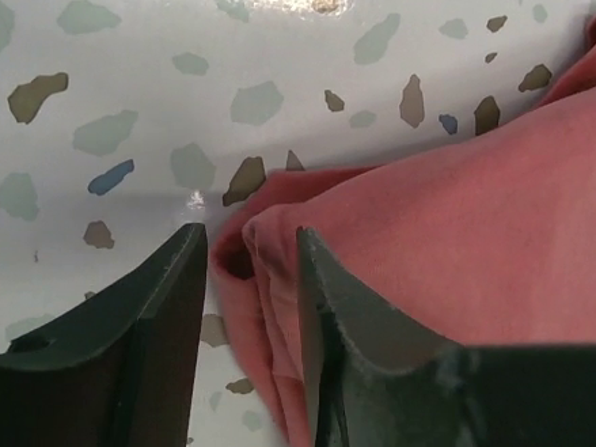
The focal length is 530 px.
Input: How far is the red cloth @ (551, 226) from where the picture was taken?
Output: 0.199 m.
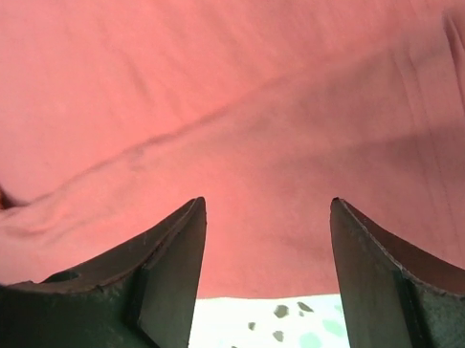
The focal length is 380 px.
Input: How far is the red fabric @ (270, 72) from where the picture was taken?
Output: 0.185 m.
